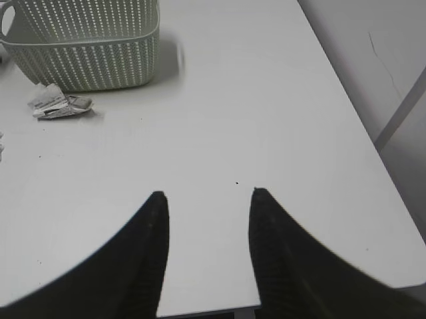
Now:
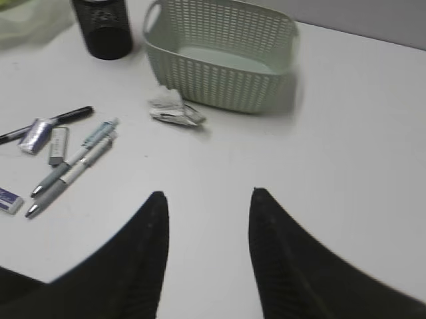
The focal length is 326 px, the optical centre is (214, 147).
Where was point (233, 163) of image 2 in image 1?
[133, 134]
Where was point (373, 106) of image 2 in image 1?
[247, 51]
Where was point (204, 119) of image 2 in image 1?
[91, 101]
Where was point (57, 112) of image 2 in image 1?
out of view
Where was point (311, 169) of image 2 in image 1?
[208, 117]
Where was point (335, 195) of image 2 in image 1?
[234, 131]
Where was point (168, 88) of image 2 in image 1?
[45, 85]
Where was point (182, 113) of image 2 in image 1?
[66, 104]
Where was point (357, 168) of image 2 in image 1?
[246, 104]
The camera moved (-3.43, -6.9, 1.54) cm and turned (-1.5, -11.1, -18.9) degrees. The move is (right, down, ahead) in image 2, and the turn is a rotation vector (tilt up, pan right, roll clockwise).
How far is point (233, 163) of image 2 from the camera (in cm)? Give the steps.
In image 1: (133, 134)
Lens distortion: small
Without the rotation = (133, 134) rotated by (1.5, 11.1, 18.9) degrees = (206, 111)
Shift in y = 111 - 163 = -52 px
Pixels from centre = 111 - 147 = -36 px
Depth = (focal length · move down - pixels from centre · move ahead) / shift = (326 · (-6.9) - (-36) · 1.54) / (-52) = (-2249.4 - (-55.44)) / (-52) = -2193.96 / (-52) = 42.2 cm
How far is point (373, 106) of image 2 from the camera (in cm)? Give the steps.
In image 1: (247, 51)
Lens distortion: small
Without the rotation = (247, 51) rotated by (1.5, 11.1, 18.9) degrees = (345, 64)
Shift in y = 64 - 106 = -42 px
Pixels from centre = 64 - 147 = -83 px
Depth = (focal length · move down - pixels from centre · move ahead) / shift = (326 · (-6.9) - (-83) · 1.54) / (-42) = (-2249.4 - (-127.82)) / (-42) = -2121.58 / (-42) = 50.5 cm
